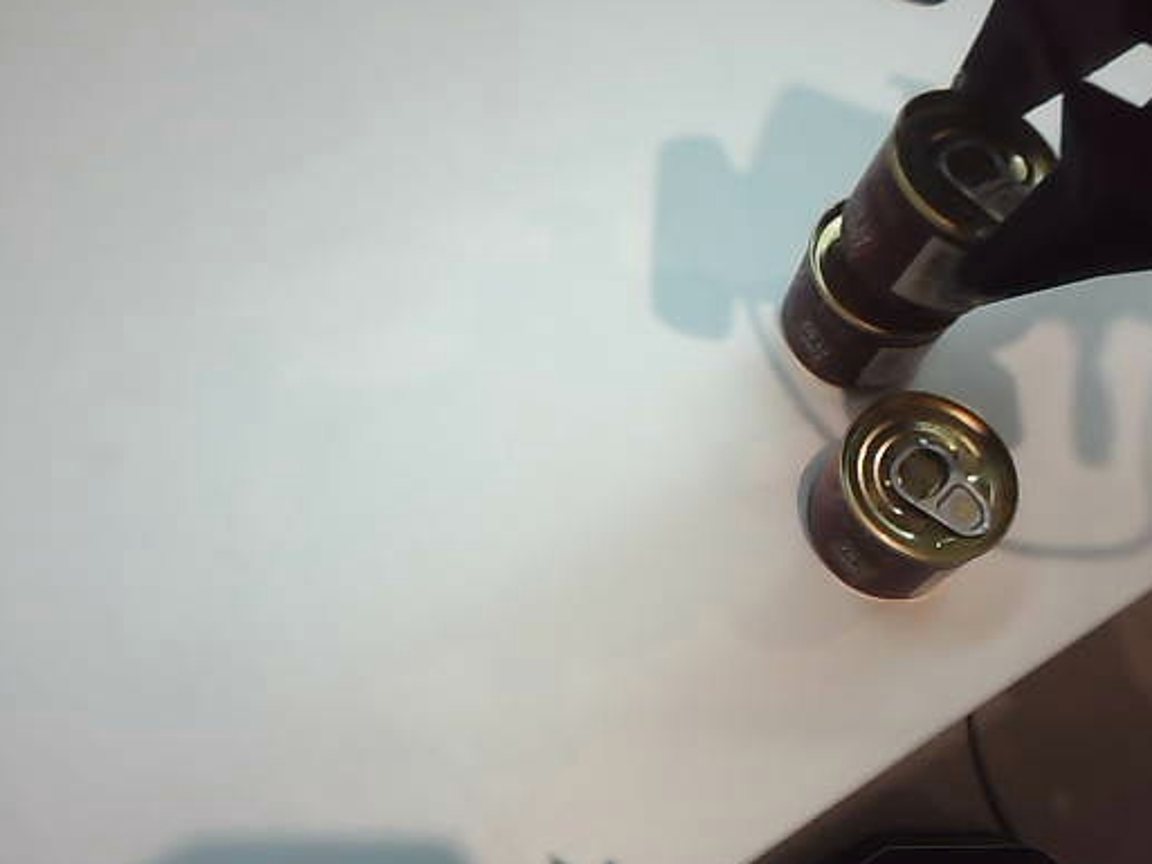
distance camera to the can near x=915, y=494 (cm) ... 29
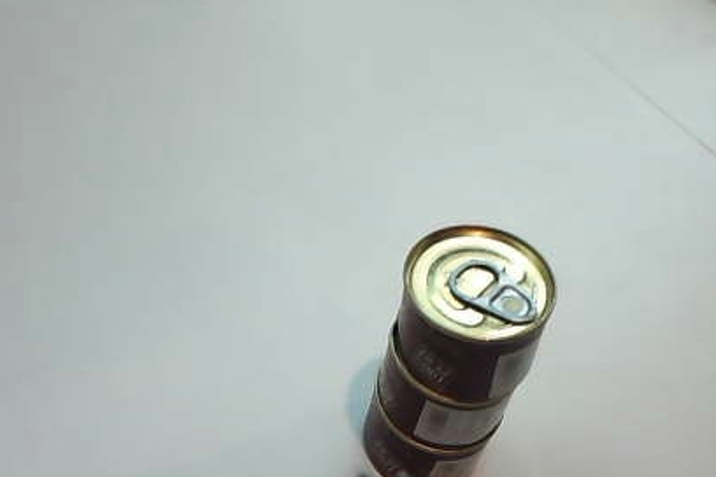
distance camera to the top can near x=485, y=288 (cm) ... 28
